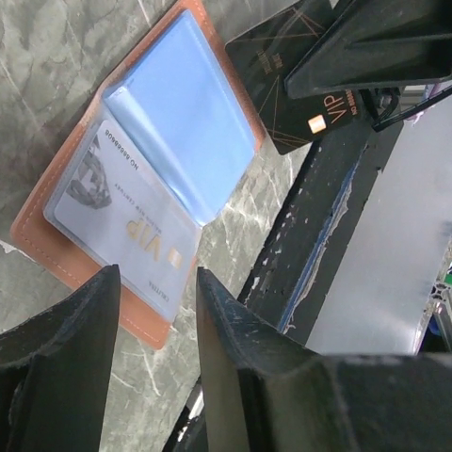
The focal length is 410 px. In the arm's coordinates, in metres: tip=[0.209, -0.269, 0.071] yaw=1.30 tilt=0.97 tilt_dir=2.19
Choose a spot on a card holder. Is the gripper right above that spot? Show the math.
Card holder: at (40, 240)
Spot straight below the gripper: (105, 256)
Offset right in the image: about -0.028 m
Offset up in the image: about 0.011 m
Image right, in the arm's axes = (cos(yaw), sin(yaw)) = (cos(1.30), sin(1.30)) = (0.267, 0.964)
Image up, in the arm's axes = (-sin(yaw), cos(yaw)) = (-0.964, 0.267)
Move = offset right * image right + offset up * image up = -0.028 * (0.267, 0.964) + 0.011 * (-0.964, 0.267) = (-0.018, -0.024) m
New position = tip + move = (0.209, -0.269) + (-0.018, -0.024) = (0.191, -0.293) m
Distance to move = sqrt((-0.018)^2 + (-0.024)^2) = 0.030 m
Lined up (within 0.02 m)? 0.030 >= 0.02, so no
